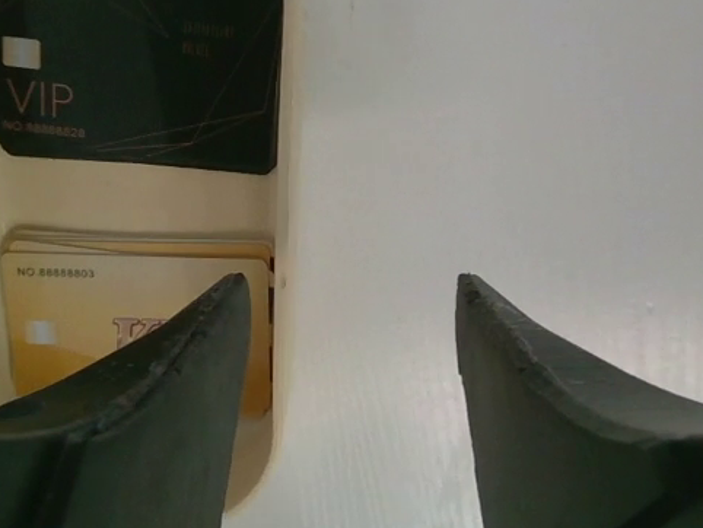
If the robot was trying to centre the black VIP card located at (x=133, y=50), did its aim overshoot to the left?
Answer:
No.
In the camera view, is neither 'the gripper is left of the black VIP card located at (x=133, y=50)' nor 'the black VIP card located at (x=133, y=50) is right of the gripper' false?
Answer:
No.
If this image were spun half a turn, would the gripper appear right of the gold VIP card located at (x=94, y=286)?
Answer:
No.
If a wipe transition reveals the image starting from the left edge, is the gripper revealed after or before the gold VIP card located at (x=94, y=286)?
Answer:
After.
